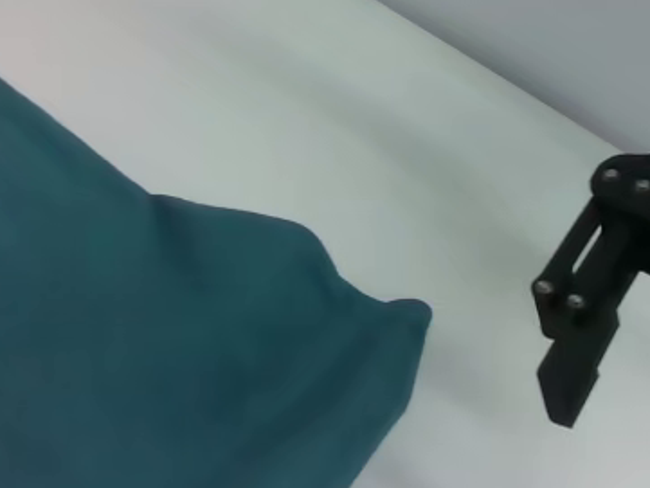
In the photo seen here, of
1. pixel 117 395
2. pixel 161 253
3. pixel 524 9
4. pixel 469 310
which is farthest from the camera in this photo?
pixel 524 9

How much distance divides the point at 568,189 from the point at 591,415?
0.213m

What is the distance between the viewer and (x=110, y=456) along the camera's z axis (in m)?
0.317

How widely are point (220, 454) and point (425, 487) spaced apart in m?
0.078

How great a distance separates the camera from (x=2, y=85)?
0.436 metres

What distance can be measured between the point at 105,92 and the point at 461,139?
0.224 meters

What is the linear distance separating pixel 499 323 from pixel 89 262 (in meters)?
0.188

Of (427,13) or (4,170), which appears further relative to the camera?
(427,13)

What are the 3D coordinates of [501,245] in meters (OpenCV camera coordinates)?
(0.087, 0.001, 0.540)

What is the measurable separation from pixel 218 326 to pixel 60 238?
6.2 cm

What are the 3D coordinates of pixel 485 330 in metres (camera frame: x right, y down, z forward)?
(0.069, 0.037, 0.468)

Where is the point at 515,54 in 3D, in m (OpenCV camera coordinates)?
(0.132, -0.131, 0.751)

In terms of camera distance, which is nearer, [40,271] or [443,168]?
[40,271]

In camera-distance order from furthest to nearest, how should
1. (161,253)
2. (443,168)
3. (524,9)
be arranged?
(524,9) > (443,168) > (161,253)

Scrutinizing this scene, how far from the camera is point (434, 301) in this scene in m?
0.469

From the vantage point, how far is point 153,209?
410mm

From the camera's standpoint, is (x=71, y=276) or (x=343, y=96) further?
(x=343, y=96)

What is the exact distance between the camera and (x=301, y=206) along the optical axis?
483 mm

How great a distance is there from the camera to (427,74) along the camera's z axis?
686mm

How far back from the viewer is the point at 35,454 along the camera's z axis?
30.7 cm

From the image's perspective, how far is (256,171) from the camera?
490 mm

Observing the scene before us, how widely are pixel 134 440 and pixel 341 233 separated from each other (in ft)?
0.588

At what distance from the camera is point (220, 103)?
0.527 meters
